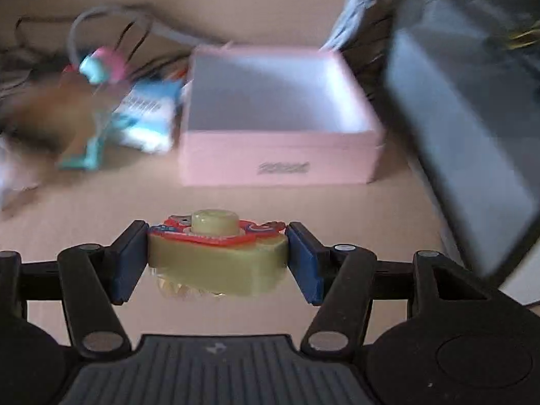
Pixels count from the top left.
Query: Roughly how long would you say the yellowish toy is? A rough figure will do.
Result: 4 cm
